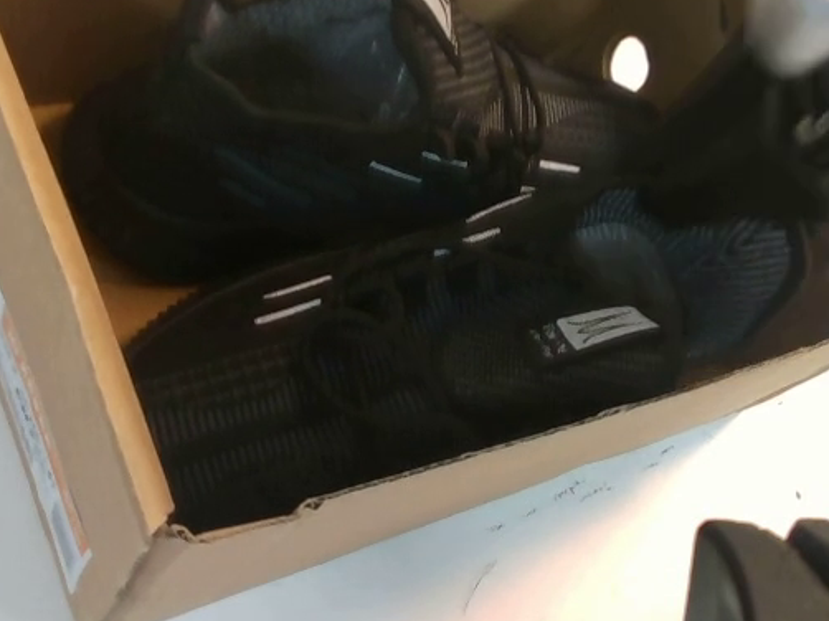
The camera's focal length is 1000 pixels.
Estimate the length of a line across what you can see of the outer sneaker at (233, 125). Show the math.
Physical size ≈ 19.1 cm
Edges: (64, 164), (527, 58)
Size in pixels = sqrt((527 - 64)^2 + (164 - 58)^2) = 475 px
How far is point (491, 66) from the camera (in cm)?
39.6
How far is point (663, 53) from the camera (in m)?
0.457
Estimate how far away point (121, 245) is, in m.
0.375
